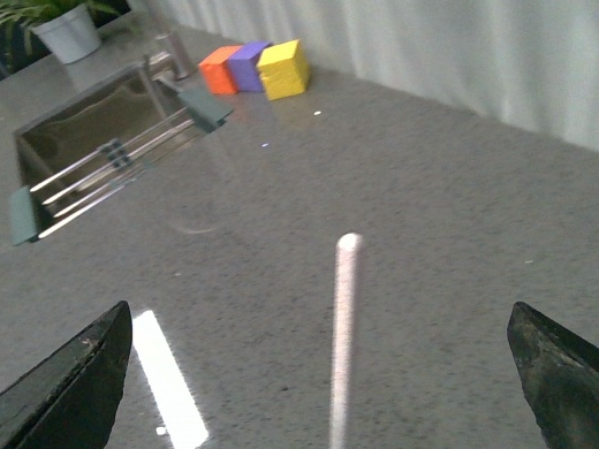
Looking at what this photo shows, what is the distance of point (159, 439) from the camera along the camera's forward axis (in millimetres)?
348

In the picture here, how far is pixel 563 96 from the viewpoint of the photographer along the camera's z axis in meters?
0.429

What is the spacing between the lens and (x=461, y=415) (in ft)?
0.979

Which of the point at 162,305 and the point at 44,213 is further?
the point at 44,213

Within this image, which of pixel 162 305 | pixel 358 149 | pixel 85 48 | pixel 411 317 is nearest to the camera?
pixel 411 317

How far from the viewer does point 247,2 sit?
858 millimetres

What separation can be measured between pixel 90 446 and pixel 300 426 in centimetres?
26.6

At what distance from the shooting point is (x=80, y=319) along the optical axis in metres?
0.481

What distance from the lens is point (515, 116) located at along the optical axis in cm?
48.7

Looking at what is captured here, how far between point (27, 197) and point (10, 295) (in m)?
0.251

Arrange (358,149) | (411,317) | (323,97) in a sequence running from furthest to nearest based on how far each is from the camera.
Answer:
(323,97)
(358,149)
(411,317)

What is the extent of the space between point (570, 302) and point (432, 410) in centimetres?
12.4

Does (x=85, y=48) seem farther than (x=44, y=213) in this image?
Yes

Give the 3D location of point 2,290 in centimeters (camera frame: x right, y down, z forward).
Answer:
(-38.2, 8.6, 56.9)

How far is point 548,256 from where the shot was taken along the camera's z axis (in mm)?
361

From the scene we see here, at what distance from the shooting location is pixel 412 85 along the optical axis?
0.590m

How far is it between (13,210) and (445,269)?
2.277 feet

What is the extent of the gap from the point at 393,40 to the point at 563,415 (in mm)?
557

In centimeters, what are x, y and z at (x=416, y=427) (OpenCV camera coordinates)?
(7.5, 13.1, 30.1)

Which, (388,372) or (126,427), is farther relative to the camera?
(126,427)

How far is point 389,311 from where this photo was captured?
14.59 inches

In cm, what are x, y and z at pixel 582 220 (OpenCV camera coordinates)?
(22.4, -0.3, 37.4)

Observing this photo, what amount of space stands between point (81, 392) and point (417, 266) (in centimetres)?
34.6
